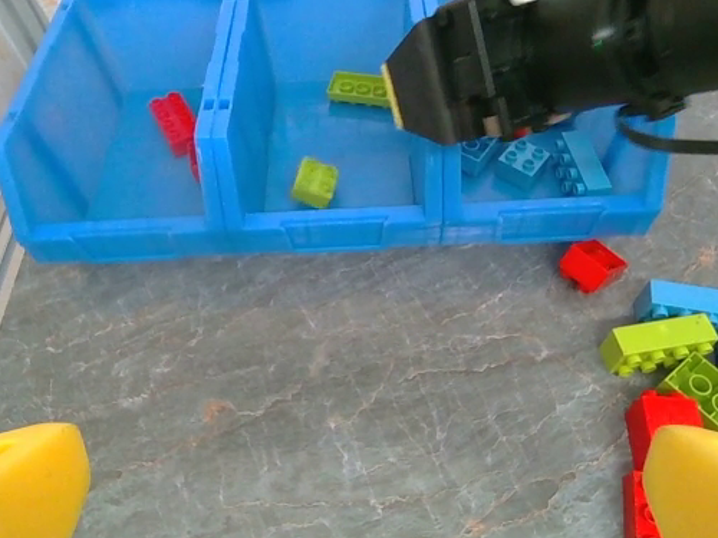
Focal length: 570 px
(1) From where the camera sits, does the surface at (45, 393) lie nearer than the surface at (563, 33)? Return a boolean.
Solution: false
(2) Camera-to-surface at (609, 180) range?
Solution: ~17.2 inches
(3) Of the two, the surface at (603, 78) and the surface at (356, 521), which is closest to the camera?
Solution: the surface at (603, 78)
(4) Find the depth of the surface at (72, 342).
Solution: ~16.4 inches
